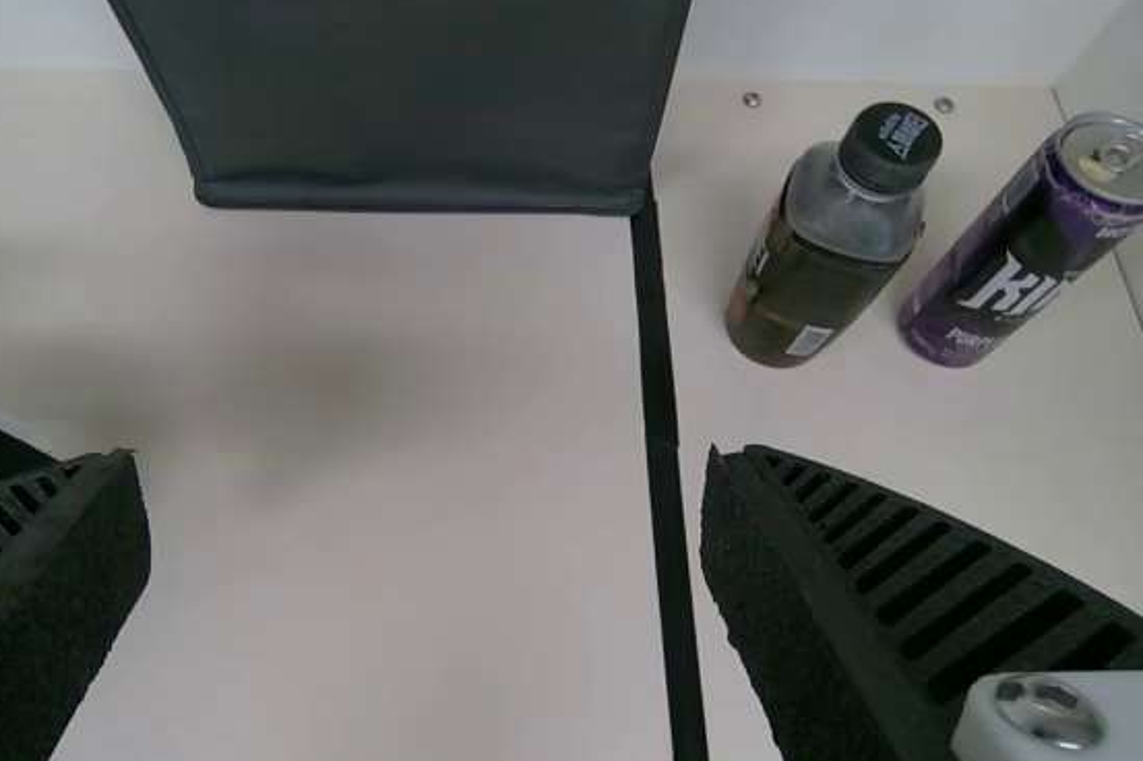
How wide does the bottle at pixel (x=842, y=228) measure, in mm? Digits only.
65
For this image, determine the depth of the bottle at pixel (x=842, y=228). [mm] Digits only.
382
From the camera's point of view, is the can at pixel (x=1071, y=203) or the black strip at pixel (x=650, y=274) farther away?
black strip
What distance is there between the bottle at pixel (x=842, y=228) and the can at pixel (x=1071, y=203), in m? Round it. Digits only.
0.10
